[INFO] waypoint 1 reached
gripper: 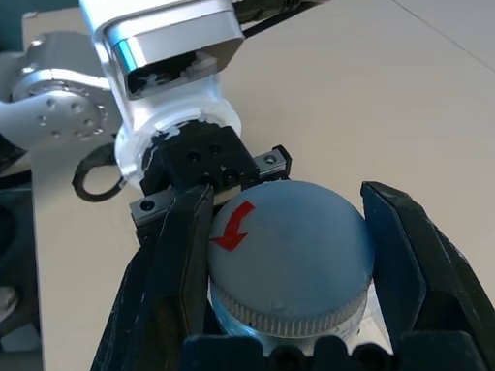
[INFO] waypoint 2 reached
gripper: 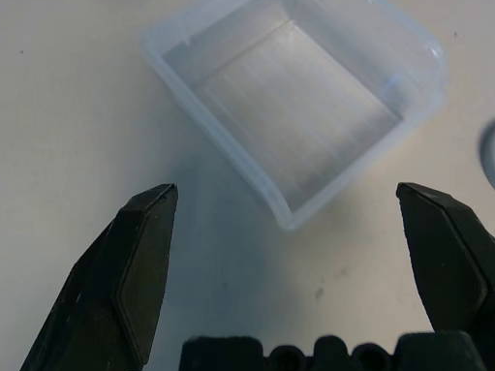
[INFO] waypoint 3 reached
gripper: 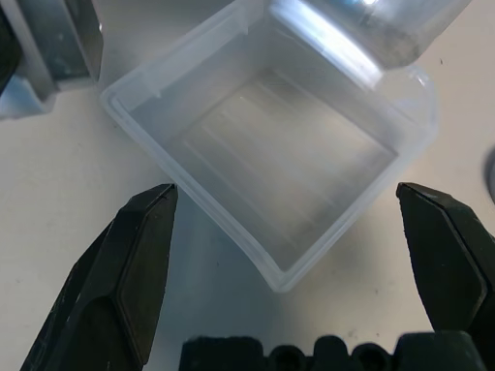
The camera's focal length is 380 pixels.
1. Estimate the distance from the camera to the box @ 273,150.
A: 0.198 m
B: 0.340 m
A
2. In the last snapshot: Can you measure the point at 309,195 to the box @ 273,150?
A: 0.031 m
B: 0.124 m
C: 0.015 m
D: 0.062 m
A
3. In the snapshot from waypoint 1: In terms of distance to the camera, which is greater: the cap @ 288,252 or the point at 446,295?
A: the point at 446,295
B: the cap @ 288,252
B
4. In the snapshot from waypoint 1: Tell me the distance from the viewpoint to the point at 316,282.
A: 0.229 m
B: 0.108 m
B
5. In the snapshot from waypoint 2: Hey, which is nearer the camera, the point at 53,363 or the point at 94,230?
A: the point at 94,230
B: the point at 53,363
B
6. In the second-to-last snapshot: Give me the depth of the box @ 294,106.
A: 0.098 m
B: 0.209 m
B
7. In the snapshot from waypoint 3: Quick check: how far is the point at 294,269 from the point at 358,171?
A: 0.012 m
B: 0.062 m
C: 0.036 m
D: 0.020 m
B
